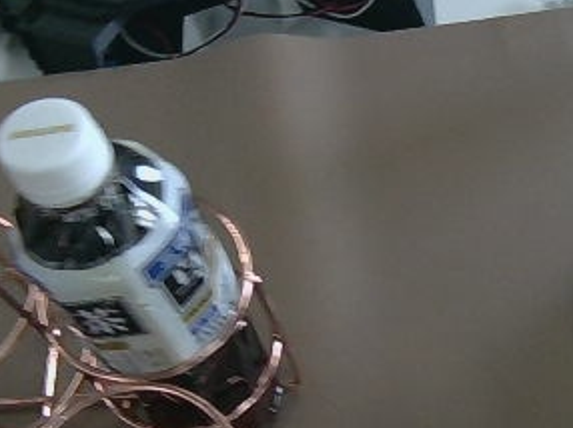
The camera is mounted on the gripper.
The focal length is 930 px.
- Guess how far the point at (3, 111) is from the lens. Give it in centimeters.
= 60.8
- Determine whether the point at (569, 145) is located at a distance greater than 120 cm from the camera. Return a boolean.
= false
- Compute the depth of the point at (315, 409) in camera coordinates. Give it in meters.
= 0.458
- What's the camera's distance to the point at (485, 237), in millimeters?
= 498
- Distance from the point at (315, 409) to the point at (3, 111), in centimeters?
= 29.1
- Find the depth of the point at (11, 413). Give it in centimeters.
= 48.7
